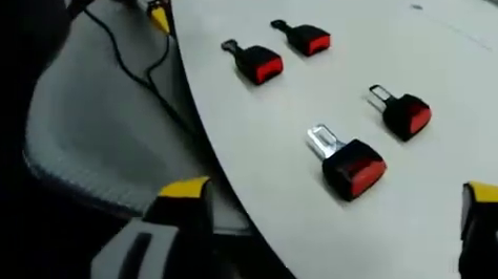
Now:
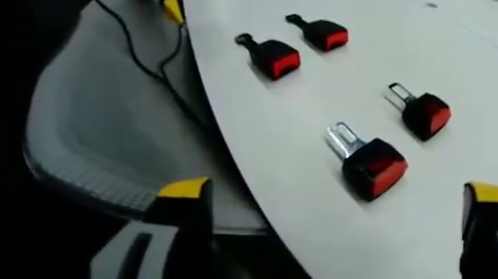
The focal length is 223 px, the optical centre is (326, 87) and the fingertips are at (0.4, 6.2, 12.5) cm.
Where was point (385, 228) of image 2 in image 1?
[366, 228]
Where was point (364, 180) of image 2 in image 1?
[343, 181]
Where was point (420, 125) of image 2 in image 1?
[401, 126]
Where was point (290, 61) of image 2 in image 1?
[273, 66]
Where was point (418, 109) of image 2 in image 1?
[399, 110]
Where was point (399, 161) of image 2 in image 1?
[378, 161]
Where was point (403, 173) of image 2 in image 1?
[382, 173]
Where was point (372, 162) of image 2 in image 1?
[350, 162]
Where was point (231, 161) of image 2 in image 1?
[216, 163]
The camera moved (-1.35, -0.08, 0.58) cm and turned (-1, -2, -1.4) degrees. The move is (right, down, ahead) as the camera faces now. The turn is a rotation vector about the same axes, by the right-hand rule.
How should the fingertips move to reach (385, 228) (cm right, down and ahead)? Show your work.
In image 1: (366, 228)
Lens distortion: too large to triangulate
Depth ≈ 16.5 cm
Right of the camera ≈ 5.2 cm
Down from the camera ≈ 12.5 cm
Offset = (right, down, depth) - fingertips = (5.2, 12.5, 16.5) - (0.4, 6.2, 12.5) = (4.8, 6.3, 4.0) cm
Would closing now pinch that exact spot? no
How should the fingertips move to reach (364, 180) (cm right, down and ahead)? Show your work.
In image 1: (343, 181)
Lens distortion: too large to triangulate
Depth ≈ 17.9 cm
Right of the camera ≈ 3.3 cm
Down from the camera ≈ 8.1 cm
Offset = (right, down, depth) - fingertips = (3.3, 8.1, 17.9) - (0.4, 6.2, 12.5) = (2.9, 1.9, 5.4) cm
Would closing now pinch that exact spot? no
